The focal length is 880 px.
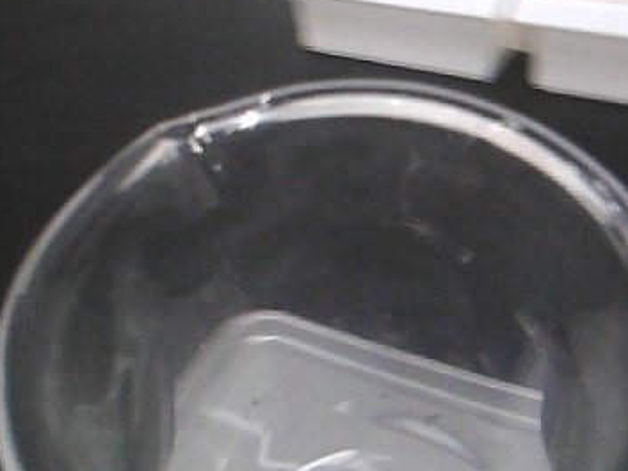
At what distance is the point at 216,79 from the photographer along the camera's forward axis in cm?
55.5

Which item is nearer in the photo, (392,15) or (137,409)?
(137,409)

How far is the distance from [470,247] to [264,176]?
2.8 cm

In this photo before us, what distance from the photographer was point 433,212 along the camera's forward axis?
0.11 meters

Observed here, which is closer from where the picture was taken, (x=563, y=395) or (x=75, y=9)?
(x=563, y=395)

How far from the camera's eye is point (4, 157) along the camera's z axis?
50.4 centimetres

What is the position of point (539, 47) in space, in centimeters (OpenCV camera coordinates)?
(12.8, -10.6, 48.2)

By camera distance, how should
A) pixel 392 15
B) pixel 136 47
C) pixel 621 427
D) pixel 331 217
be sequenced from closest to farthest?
pixel 621 427 → pixel 331 217 → pixel 392 15 → pixel 136 47

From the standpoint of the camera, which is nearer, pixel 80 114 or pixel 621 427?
pixel 621 427

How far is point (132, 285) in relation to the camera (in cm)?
10.7

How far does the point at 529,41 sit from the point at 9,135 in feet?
1.00

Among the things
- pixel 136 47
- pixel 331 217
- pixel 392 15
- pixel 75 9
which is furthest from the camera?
pixel 75 9

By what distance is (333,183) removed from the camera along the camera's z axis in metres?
0.12

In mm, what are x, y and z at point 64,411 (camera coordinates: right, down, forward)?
(-26, 18, 95)

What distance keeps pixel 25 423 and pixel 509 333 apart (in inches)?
2.25

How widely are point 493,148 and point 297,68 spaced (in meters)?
0.46

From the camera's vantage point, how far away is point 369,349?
0.12 m

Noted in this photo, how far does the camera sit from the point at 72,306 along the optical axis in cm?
10.0

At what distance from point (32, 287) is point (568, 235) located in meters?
0.06

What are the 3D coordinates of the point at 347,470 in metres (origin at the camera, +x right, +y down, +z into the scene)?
(0.005, 0.030, 0.117)

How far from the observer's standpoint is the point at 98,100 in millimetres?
547

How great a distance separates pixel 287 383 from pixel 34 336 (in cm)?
3.7

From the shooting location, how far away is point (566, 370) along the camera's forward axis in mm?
105
